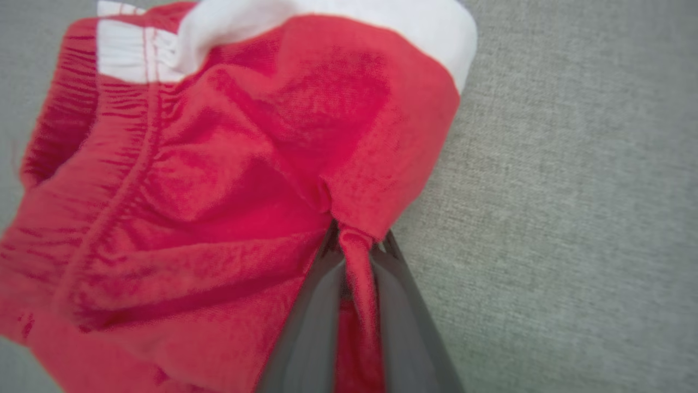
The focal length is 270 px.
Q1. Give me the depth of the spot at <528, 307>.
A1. 94 mm

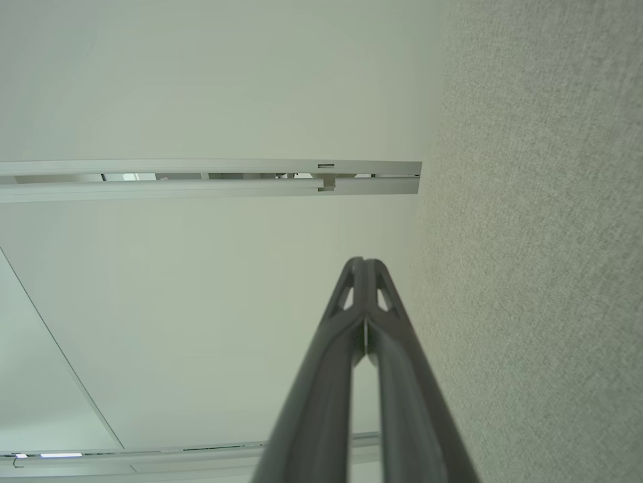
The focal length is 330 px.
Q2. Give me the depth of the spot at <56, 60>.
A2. 561 mm

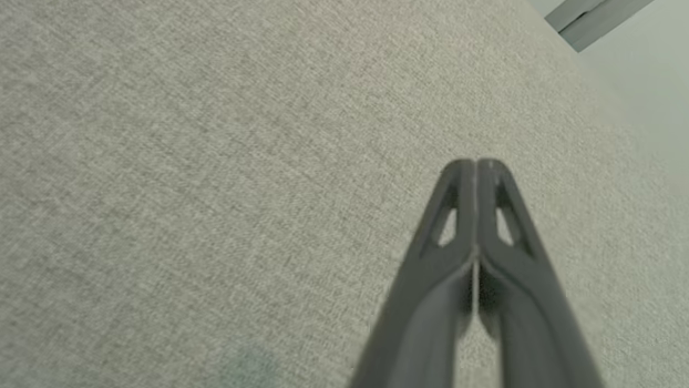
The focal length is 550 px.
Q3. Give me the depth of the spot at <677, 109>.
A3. 714 mm

